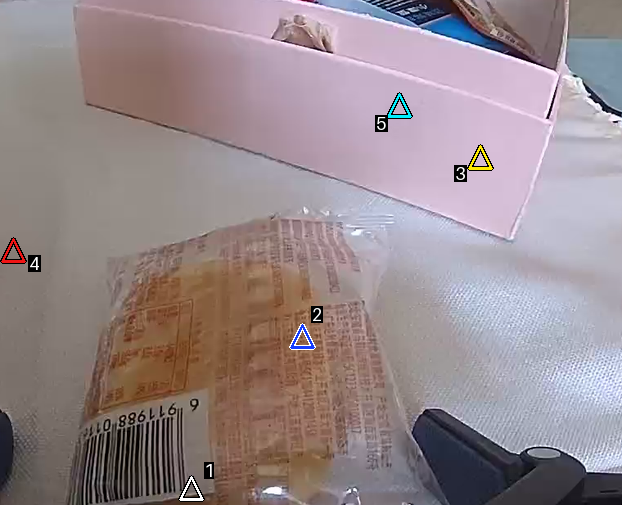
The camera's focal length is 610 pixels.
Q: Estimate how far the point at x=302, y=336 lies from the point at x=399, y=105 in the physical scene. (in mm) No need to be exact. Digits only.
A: 105
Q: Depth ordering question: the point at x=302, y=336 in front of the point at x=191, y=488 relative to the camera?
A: No
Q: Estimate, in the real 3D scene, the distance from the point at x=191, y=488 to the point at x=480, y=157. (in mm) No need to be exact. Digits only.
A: 148
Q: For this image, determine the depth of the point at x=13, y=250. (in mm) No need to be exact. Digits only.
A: 188
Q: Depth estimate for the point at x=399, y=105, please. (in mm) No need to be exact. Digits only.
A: 205
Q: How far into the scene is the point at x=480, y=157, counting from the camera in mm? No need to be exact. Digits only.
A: 203
